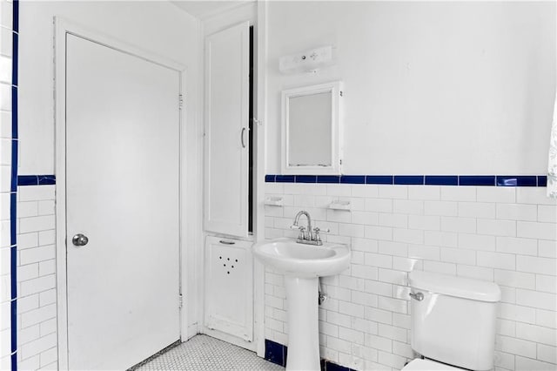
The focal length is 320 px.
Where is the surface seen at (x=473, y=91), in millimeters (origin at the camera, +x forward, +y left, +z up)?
(1618, -979, 471)

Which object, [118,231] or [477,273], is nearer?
[477,273]

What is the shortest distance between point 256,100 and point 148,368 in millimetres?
2025

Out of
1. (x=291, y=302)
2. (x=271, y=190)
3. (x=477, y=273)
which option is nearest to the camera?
(x=477, y=273)

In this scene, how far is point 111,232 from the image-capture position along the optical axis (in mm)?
2051

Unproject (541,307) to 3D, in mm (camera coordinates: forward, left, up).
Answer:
(1479, -1211, -562)

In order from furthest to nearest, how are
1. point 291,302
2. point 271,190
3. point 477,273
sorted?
point 271,190 > point 291,302 > point 477,273

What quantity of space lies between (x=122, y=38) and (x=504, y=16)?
2185 millimetres

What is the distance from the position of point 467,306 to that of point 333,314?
2.71ft

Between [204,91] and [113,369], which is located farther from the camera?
[204,91]

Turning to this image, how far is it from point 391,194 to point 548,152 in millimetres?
719

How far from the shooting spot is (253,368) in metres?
2.20

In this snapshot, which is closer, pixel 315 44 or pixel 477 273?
pixel 477 273

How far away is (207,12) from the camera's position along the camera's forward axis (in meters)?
2.54

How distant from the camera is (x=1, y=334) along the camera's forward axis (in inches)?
37.0

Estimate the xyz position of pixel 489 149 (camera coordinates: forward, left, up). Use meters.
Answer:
(1.58, -1.04, 0.18)

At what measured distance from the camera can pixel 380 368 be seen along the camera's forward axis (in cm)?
187

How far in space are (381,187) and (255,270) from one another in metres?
1.11

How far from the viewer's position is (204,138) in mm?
2625

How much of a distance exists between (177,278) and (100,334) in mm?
638

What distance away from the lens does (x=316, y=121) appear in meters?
2.07

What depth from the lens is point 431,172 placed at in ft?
5.67

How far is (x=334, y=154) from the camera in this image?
1.99 m
